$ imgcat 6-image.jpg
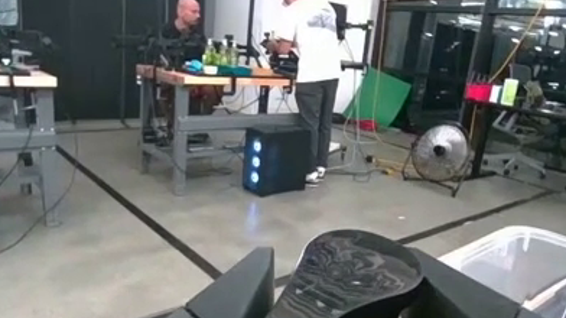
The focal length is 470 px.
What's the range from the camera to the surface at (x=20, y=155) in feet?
9.6
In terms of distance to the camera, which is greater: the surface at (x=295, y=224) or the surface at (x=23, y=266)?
surface at (x=295, y=224)
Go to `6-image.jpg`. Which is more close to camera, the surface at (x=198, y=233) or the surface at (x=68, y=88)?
surface at (x=198, y=233)
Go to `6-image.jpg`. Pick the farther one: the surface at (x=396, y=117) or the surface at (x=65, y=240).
surface at (x=396, y=117)
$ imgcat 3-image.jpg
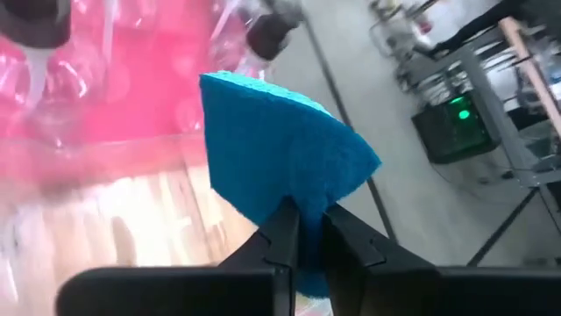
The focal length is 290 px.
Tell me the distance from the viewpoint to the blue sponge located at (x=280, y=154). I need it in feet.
0.3
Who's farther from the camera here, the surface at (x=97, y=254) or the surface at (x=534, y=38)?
surface at (x=534, y=38)
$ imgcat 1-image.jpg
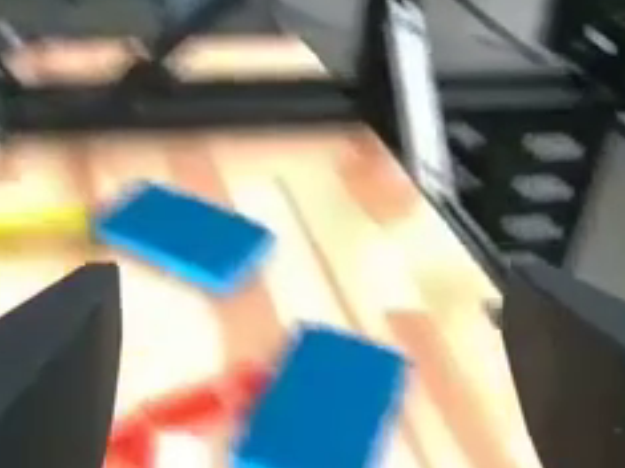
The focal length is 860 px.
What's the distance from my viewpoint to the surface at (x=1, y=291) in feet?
1.6
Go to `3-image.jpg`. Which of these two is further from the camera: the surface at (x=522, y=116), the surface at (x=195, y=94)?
surface at (x=522, y=116)
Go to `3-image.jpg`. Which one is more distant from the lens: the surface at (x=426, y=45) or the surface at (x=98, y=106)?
surface at (x=426, y=45)
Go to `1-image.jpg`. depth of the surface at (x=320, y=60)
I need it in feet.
2.6
